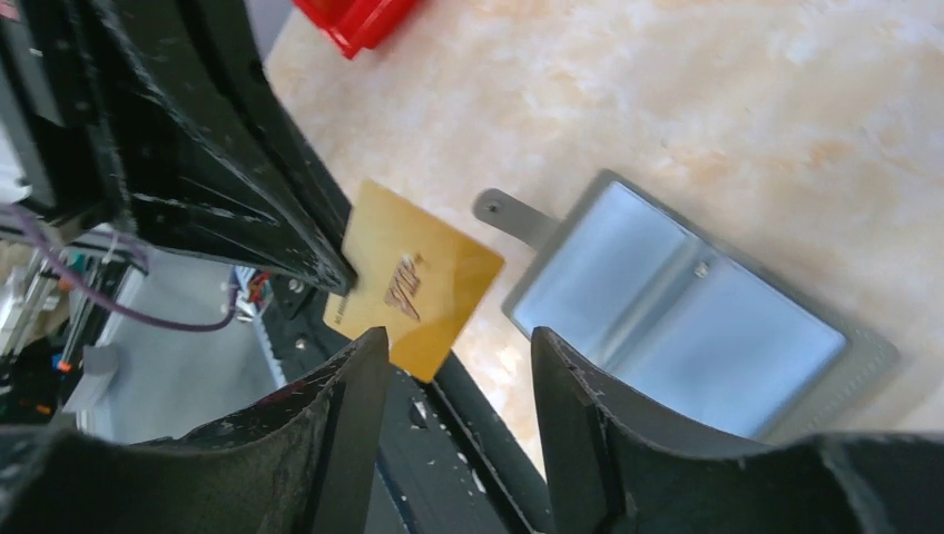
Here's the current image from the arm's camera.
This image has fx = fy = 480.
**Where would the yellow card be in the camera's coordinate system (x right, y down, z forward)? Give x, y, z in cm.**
(-1.6, 0.1, 17.1)

